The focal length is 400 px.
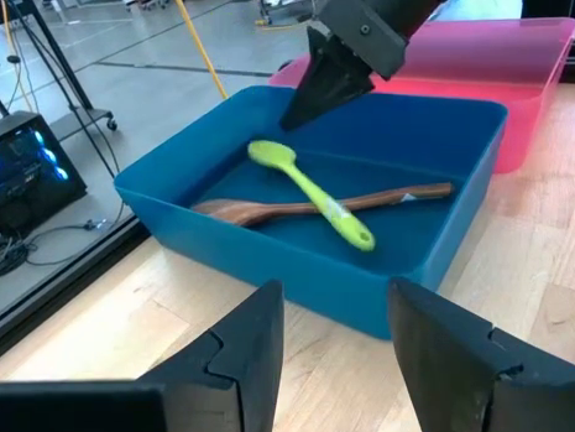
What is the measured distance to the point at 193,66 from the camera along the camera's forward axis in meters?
3.696

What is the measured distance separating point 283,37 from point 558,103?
12.425ft

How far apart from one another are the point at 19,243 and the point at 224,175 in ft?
6.829

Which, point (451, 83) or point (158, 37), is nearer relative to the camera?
point (451, 83)

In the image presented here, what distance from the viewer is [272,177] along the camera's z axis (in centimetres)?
39.0

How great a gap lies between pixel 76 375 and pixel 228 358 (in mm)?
252

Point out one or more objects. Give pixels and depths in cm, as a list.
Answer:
- brown wooden spoon [289,209]: 33.3 cm

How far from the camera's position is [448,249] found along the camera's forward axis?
0.225m

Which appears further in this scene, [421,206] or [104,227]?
[104,227]

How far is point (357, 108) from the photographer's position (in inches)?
14.14

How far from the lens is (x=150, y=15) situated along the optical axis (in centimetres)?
540.7

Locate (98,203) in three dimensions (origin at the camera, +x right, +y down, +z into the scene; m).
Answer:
(-1.030, -0.067, 2.197)

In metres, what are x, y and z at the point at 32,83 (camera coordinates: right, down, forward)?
(-2.107, -1.095, 3.342)

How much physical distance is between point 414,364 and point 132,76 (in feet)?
14.083

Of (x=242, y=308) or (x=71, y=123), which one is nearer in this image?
(x=242, y=308)

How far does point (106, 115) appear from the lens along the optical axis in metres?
2.921

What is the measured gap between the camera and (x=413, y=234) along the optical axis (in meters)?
0.292

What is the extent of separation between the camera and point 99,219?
2069mm
